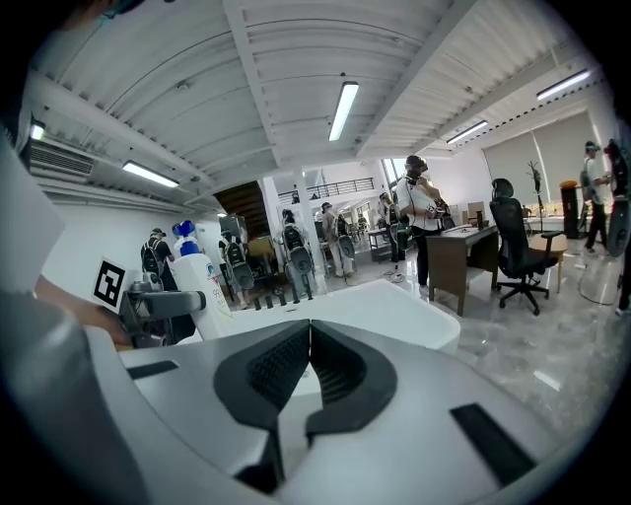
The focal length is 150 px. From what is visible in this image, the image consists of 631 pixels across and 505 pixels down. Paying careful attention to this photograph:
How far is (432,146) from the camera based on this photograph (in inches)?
127.02

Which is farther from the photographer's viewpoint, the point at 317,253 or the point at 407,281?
the point at 317,253

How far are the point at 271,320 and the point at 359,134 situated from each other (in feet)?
10.55

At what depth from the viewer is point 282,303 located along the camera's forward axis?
3.462 ft

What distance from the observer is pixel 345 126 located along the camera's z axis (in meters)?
2.34

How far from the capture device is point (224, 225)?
11.321 feet

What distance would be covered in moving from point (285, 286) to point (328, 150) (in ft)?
10.94

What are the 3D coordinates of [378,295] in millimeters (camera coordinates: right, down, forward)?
(417, 301, 909)

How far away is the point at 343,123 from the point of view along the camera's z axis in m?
1.85

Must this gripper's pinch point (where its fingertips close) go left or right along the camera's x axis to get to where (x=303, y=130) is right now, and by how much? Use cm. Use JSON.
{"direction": "left", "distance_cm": 19.1}

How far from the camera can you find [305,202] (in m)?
3.34

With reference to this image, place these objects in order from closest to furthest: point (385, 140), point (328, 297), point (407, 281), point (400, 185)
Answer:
point (328, 297)
point (400, 185)
point (407, 281)
point (385, 140)

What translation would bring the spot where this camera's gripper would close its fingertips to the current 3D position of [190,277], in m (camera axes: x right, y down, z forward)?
(-0.156, -0.015, 0.057)

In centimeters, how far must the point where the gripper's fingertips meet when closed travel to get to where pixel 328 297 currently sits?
99.8

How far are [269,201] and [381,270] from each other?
3.07 m

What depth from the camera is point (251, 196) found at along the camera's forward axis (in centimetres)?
401.5

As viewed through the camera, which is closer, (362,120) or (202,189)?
(362,120)

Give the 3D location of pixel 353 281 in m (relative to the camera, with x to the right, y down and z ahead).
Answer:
(0.744, 0.613, 2.746)

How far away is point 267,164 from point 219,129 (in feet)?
4.85

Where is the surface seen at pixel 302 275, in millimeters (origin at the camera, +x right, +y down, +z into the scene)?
(-213, 472, 2634)

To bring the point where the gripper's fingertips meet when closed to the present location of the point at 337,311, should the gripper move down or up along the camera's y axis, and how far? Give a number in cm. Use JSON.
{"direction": "down", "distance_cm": 32.4}

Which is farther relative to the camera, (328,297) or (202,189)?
(202,189)

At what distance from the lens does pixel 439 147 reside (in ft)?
10.61

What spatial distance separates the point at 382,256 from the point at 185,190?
4.87 metres

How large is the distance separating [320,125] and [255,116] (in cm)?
115.2

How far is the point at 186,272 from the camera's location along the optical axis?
16.3 cm

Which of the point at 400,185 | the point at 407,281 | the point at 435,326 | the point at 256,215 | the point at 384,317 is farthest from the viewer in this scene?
the point at 256,215
